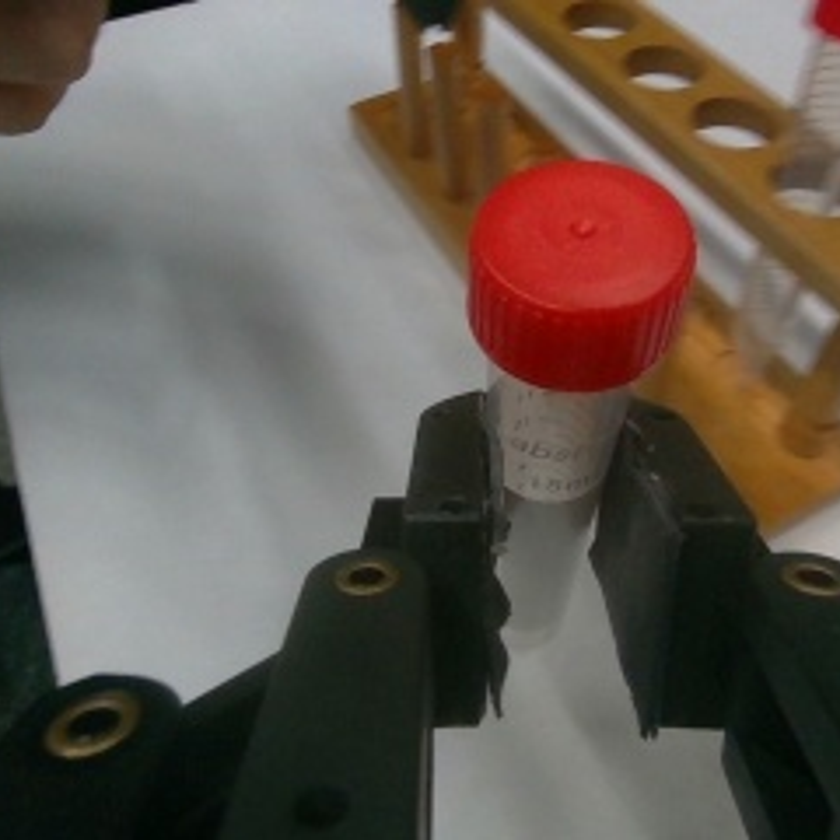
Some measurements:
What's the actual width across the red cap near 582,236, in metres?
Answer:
0.017 m.
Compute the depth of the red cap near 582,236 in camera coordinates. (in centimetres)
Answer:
5.7 cm.
